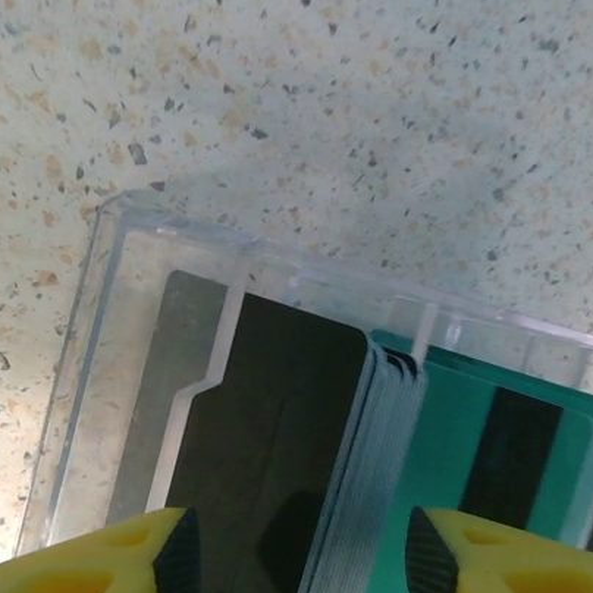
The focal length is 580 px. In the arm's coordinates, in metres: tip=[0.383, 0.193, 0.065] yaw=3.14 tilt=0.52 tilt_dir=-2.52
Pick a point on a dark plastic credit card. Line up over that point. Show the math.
Dark plastic credit card: at (264, 435)
Spot straight below the gripper: (298, 529)
Gap right in the image ~ -0.004 m
Gap up in the image ~ 0.016 m
Image right, in the arm's axes = (cos(yaw), sin(yaw)) = (cos(3.14), sin(3.14)) = (-1.000, 0.002)
Image up, in the arm's axes = (-sin(yaw), cos(yaw)) = (-0.002, -1.000)
Move = gap right * image right + gap up * image up = -0.004 * (-1.000, 0.002) + 0.016 * (-0.002, -1.000) = (0.004, -0.016) m
New position = tip + move = (0.383, 0.193) + (0.004, -0.016) = (0.387, 0.177) m
Distance to move = sqrt(0.004**2 + (-0.016)**2) = 0.016 m
Lined up before the move (within 0.02 m)? 0.016 < 0.02, so yes
